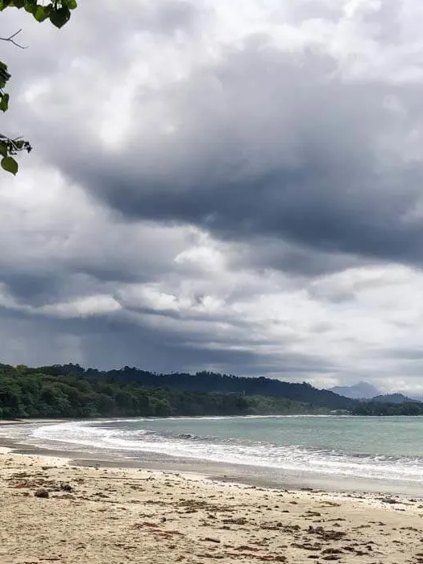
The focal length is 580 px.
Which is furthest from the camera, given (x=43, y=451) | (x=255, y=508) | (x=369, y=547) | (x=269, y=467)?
(x=43, y=451)

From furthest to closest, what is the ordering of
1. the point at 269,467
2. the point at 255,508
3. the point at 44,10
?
the point at 269,467 → the point at 255,508 → the point at 44,10

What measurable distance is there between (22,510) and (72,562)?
11.6 feet

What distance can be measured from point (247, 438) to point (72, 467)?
105 feet

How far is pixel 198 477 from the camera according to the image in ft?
63.8

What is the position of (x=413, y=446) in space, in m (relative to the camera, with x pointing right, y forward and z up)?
(13.57, 38.96, -11.06)

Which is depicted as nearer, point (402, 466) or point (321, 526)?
point (321, 526)

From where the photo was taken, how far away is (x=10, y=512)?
941 centimetres

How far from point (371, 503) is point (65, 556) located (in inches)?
375

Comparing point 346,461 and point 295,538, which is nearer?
point 295,538

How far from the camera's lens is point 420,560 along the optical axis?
7.88 metres

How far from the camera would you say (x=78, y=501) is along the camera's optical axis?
11037 mm

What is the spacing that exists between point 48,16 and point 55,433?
181 ft

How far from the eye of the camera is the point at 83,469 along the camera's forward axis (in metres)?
19.3

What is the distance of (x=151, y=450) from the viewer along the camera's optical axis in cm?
3318

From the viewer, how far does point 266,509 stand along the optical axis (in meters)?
11.8

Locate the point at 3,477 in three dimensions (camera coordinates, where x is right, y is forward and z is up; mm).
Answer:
(-5292, 15190, -4988)

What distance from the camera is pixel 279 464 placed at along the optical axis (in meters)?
26.4

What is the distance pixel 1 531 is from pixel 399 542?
5.82 meters

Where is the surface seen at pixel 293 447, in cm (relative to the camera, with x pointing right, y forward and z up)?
(535, 3796, -1076)

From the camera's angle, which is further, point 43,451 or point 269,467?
point 43,451

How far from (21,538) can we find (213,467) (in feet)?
55.1

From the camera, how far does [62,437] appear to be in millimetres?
46325
